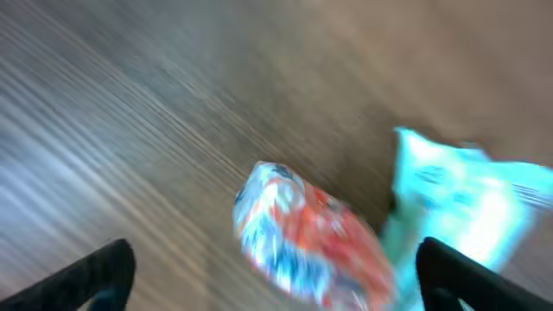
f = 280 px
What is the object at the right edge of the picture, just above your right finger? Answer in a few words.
A shiny light teal wrapper
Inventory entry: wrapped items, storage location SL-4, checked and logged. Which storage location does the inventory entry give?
The entry gives storage location SL-4.
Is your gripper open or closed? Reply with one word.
Open
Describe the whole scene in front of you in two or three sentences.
Two shiny wrapped items lie next to each other on a brown, wood-grained surface. One is patterned in red, white and blue, and the other is a light teal. The view is blurry, and two dark gripper fingertips show at the bottom corners.
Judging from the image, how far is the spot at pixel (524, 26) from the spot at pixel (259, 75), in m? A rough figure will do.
~0.15 m
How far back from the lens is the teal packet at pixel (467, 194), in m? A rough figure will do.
~0.13 m
